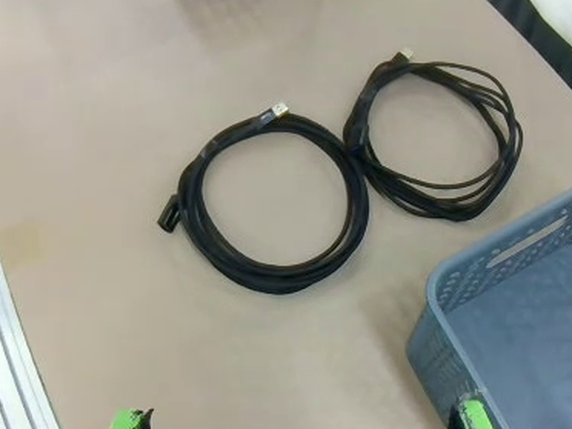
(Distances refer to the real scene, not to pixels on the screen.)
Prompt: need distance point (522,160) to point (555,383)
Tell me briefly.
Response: Somewhere around 21.7 cm.

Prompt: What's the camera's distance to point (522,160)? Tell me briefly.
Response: Its depth is about 50.9 cm.

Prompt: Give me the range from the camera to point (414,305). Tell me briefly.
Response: 44.3 cm.

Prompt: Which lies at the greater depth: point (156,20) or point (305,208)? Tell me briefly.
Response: I think point (156,20).

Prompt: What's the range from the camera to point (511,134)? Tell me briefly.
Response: 48.6 cm.

